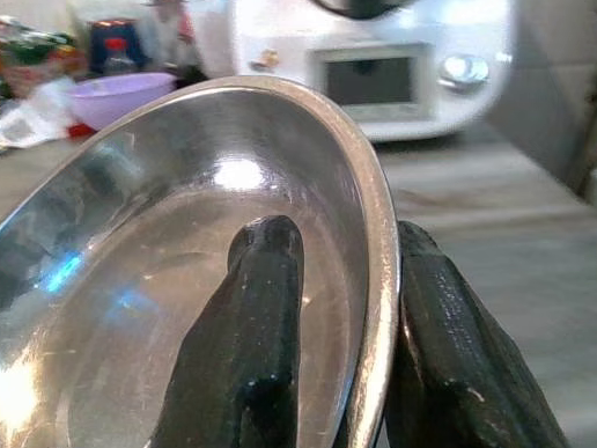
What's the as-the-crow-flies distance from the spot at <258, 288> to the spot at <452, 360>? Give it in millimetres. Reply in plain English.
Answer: The distance from the spot at <258, 288> to the spot at <452, 360> is 29 mm.
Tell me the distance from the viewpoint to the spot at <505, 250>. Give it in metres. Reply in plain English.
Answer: From the viewpoint of this photo, the spot at <505, 250> is 0.292 m away.
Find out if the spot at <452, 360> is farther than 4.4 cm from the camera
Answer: yes
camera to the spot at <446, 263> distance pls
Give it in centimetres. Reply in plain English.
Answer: The spot at <446, 263> is at a depth of 8.1 cm.
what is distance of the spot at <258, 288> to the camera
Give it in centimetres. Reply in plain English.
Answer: In this image, the depth of the spot at <258, 288> is roughly 7.1 cm.
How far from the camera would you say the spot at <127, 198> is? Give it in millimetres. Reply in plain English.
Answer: Looking through the camera, the spot at <127, 198> is about 188 mm away.
